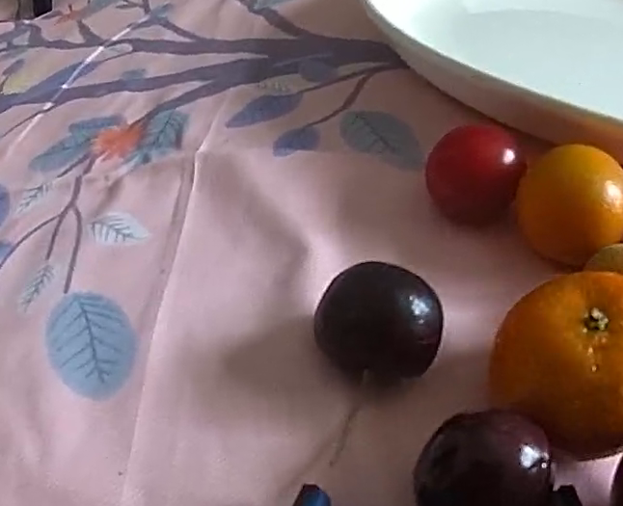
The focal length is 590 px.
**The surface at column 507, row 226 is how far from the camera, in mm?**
Close to 180 mm.

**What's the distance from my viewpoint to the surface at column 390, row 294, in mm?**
Close to 135 mm.

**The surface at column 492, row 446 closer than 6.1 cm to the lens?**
no

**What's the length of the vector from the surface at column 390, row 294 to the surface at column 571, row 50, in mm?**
Straight line: 200 mm.

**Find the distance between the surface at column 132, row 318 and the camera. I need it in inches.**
That's 6.6 in.

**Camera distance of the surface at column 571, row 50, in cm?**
The camera is 26.2 cm from the surface at column 571, row 50.

